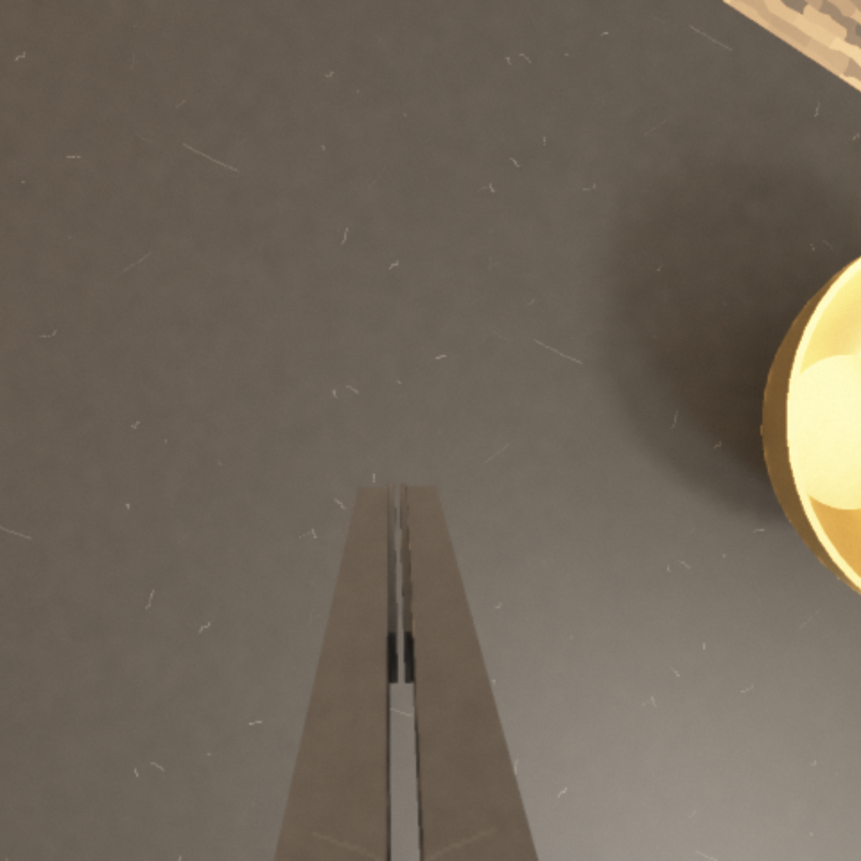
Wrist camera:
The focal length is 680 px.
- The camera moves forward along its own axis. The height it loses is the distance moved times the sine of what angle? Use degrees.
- approximately 78 deg
